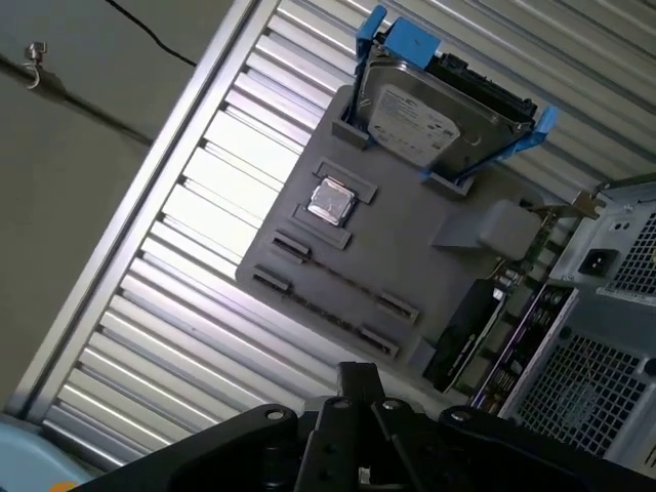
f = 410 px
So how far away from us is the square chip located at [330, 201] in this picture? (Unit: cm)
35.5 centimetres
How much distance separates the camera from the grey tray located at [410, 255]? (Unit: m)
0.368 metres
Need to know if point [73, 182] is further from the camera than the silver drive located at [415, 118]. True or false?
true
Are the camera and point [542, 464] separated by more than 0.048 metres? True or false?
true
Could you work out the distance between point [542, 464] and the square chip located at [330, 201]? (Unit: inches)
11.3 inches
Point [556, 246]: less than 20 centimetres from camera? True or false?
false
